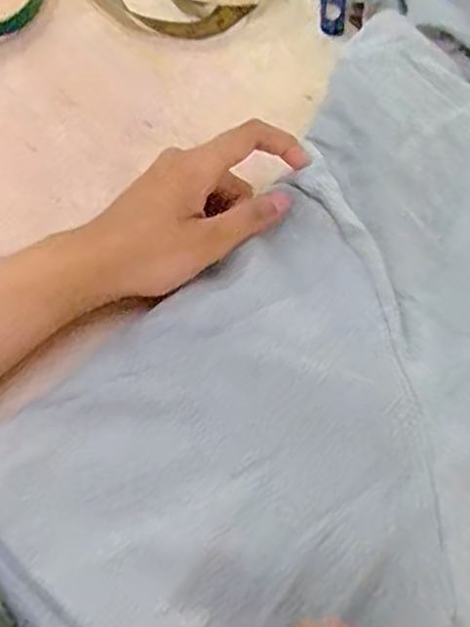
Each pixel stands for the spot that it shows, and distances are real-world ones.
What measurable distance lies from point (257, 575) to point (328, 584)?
0.103 feet

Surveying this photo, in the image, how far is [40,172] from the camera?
453 millimetres

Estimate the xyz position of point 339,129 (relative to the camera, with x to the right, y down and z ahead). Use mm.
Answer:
(64, -113, 416)

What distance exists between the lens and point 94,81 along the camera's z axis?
0.485 m

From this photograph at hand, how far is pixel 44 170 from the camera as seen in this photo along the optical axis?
1.487 feet

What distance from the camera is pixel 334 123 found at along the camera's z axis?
41.9cm

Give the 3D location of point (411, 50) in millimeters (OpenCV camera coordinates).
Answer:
(116, -173, 447)

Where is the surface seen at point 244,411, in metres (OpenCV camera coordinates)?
(0.004, 0.048, 0.340)

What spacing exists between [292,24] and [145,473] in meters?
0.374

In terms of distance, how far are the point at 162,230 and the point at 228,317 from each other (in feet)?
0.192

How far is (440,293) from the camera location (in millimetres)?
366

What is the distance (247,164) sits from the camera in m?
0.384

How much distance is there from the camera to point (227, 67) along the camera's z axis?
1.628 ft

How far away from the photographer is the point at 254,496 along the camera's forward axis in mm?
327

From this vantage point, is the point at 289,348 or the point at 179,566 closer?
the point at 179,566

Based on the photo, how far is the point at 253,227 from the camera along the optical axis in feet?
1.226

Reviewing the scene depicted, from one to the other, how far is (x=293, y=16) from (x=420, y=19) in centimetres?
9.7

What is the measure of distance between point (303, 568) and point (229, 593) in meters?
0.035

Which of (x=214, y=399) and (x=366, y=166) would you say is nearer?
(x=214, y=399)

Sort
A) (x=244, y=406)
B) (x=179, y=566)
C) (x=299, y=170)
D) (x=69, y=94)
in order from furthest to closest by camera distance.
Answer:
(x=69, y=94), (x=299, y=170), (x=244, y=406), (x=179, y=566)

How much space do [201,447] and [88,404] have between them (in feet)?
0.207

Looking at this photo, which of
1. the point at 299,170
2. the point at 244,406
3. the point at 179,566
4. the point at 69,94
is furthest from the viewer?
the point at 69,94

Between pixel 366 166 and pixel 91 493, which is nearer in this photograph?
pixel 91 493
